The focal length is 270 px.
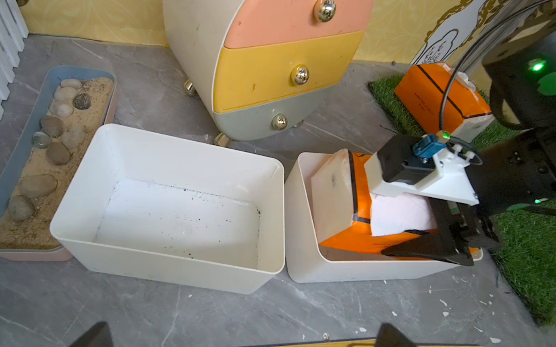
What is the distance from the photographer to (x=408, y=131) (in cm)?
58.6

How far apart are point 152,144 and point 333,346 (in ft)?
1.000

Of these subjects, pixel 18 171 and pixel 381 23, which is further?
pixel 381 23

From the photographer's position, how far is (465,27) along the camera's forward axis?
31.67 inches

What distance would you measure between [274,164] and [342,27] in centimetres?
17.7

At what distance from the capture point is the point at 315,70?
0.376m

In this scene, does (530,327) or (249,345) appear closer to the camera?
(249,345)

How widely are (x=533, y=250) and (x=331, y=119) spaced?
0.383 metres

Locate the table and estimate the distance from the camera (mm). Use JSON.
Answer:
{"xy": [60, 306], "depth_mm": 244}

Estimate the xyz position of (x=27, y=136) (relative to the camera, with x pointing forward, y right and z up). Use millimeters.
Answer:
(291, -306, 43)

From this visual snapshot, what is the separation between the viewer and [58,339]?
0.756 feet

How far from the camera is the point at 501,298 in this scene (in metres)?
0.442

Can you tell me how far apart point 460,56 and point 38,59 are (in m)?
1.051

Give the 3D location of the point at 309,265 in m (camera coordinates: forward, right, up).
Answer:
(0.303, 0.033, -0.096)

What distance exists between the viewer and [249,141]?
1.494 feet

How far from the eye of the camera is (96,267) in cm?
26.0

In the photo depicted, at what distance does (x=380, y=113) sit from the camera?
2.019ft

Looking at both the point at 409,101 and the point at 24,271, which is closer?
the point at 24,271
